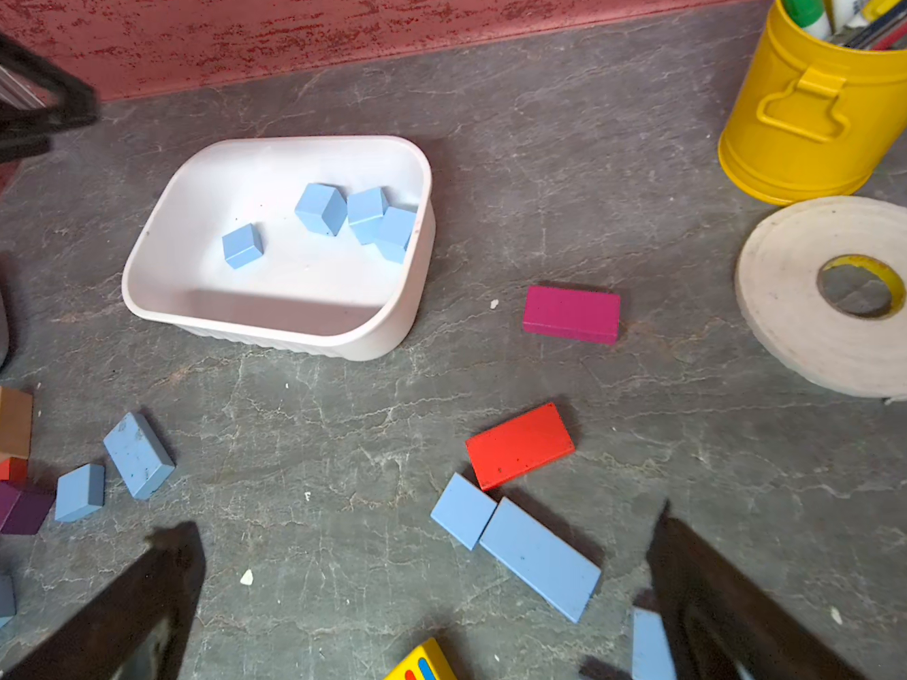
Tell me the along-axis distance from the gripper's tips to the blue cube near [321, 207].
31.3cm.
Sideways distance, fingertips to the blue cube near [321, 207]?
Left 8.6cm.
Determine whether the gripper is lined up with the magenta block near [562, 312] to a tolerance of 5cm. (yes/no)
No.
Check whether the red block near [526, 443] sits less than 10cm away from the jaw tips. (yes/no)
No.
